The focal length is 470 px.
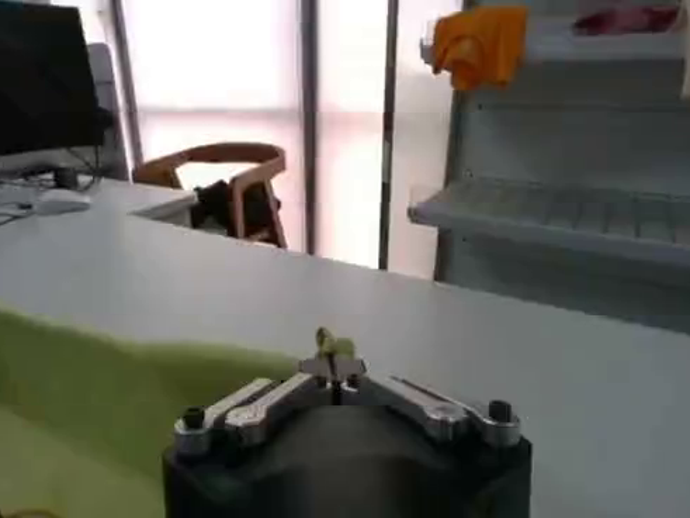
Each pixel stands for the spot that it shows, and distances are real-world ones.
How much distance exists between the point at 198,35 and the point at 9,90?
1.26 m

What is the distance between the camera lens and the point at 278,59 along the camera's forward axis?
75.98 inches

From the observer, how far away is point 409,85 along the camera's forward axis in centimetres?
164.9

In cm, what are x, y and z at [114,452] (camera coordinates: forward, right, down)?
(29.8, -15.3, 12.8)

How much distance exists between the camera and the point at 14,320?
0.33 meters

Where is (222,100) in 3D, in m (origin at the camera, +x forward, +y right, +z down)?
(2.146, -0.571, -0.734)

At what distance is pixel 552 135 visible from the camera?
127.2 cm

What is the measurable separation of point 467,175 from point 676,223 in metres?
0.55

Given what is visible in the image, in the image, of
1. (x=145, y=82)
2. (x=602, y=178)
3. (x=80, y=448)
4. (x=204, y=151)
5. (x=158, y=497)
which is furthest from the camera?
(x=145, y=82)

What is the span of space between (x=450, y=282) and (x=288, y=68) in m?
1.11

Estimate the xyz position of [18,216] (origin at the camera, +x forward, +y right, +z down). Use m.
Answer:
(0.851, -0.623, -0.082)

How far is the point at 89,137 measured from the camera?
1156mm

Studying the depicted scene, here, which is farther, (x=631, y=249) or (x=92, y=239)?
(x=631, y=249)

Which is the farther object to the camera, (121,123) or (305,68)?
(121,123)

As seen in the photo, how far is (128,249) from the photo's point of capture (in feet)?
2.25

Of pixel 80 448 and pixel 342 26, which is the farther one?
pixel 342 26

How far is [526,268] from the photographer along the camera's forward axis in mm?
1381

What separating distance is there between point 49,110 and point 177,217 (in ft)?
1.45

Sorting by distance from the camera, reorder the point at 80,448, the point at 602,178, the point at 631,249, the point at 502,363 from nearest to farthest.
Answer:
the point at 80,448, the point at 502,363, the point at 631,249, the point at 602,178

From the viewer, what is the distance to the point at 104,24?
236.6cm

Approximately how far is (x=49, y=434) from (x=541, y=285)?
131.1 cm

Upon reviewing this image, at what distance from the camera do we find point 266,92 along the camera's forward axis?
6.601ft

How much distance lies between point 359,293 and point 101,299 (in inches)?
11.90
